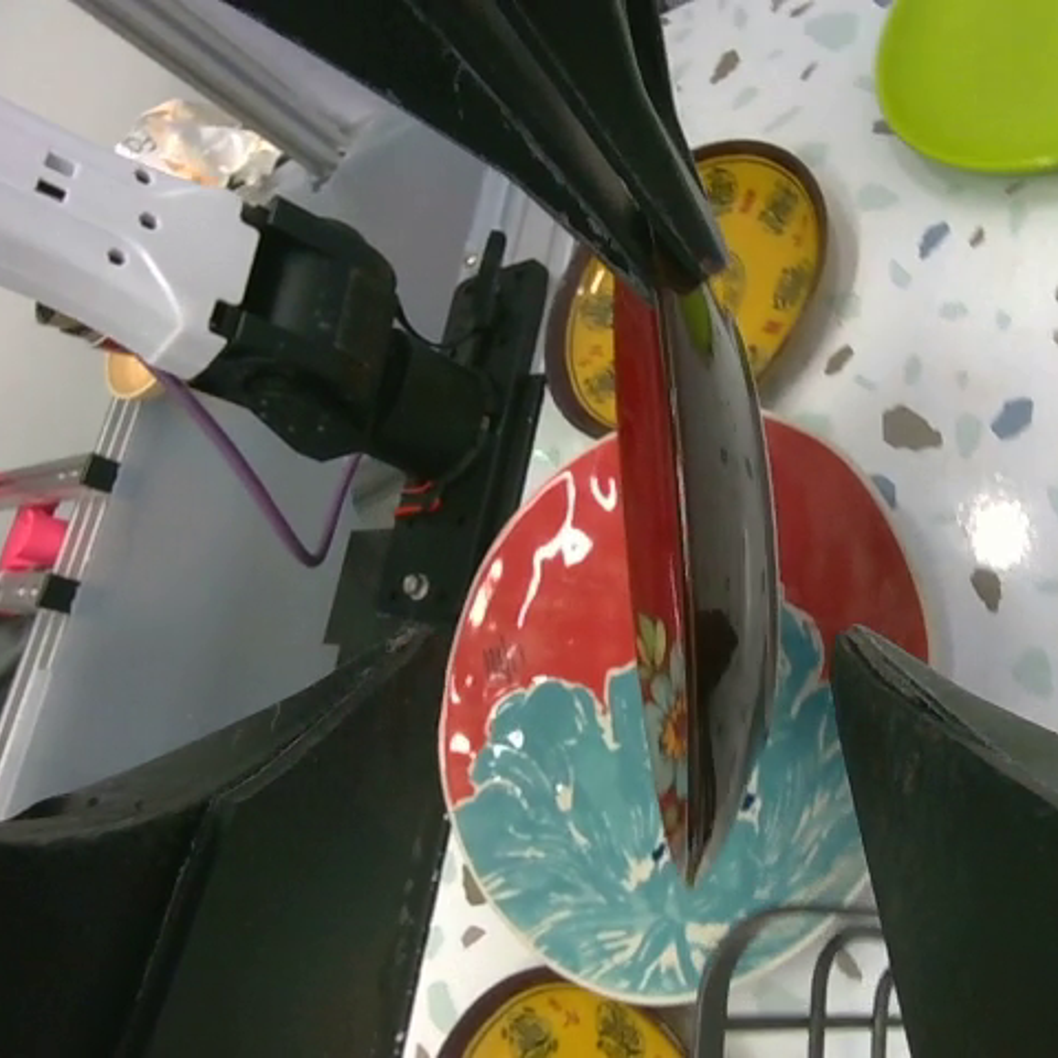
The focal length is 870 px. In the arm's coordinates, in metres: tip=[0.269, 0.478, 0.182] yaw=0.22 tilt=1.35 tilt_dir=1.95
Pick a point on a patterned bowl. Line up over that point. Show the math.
Patterned bowl: pixel (547, 726)
Where the gripper would land: (940, 774)
Gap right in the image: about -0.154 m
Gap up in the image: about 0.032 m
Image right, in the arm's axes = (cos(yaw), sin(yaw)) = (cos(0.22), sin(0.22)) = (0.976, 0.218)
Image up, in the arm's axes = (-sin(yaw), cos(yaw)) = (-0.218, 0.976)
Move = gap right * image right + gap up * image up = -0.154 * (0.976, 0.218) + 0.032 * (-0.218, 0.976) = (-0.157, -0.002) m
Target = tip + move = (0.269, 0.478) + (-0.157, -0.002) = (0.112, 0.476) m
Distance to move = sqrt((-0.157)^2 + (-0.002)^2) = 0.157 m
Lined up to begin with (within 0.02 m)? 0.157 >= 0.02, so no
